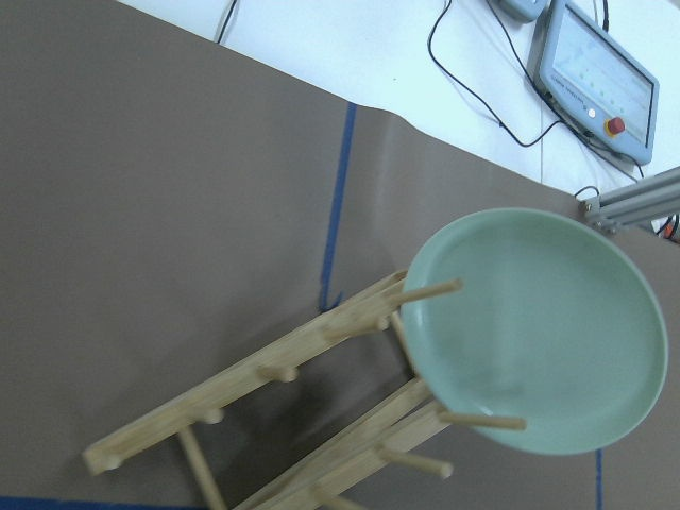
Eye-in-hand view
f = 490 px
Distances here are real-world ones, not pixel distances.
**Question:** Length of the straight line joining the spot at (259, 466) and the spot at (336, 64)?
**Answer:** 50.6 centimetres.

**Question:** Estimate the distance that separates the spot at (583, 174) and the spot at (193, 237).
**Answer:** 72.2 centimetres.

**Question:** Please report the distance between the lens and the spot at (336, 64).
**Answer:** 66.3 centimetres.

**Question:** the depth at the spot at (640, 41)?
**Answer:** 105.4 centimetres.

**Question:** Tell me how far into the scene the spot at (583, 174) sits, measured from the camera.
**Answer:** 86.9 centimetres.

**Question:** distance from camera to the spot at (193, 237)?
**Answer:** 42.6 centimetres.

